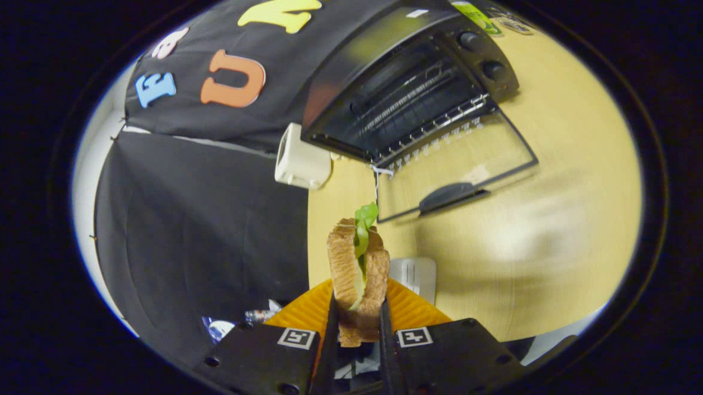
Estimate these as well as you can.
The estimated depth of the orange plate seen at (413, 310) from the camera is 3.2 in.
The spot at pixel (337, 161) and the spot at pixel (479, 104) differ in depth, and the closer of them is the spot at pixel (479, 104).
Going straight from the spot at pixel (220, 240) to the orange plate seen at (413, 310) covers 38.0 in.
Of the two, the spot at pixel (220, 240) and the spot at pixel (252, 179), the farther is the spot at pixel (252, 179).
The spot at pixel (450, 330) lies at a distance from the spot at pixel (394, 174) of about 13.6 in.
The estimated distance from the spot at pixel (252, 179) to the spot at pixel (499, 225) is 40.7 in.
The distance from the camera to the spot at pixel (450, 330) comes out to 2.1 in.
From the spot at pixel (337, 161) to the spot at pixel (479, 104) it is 17.9 in.
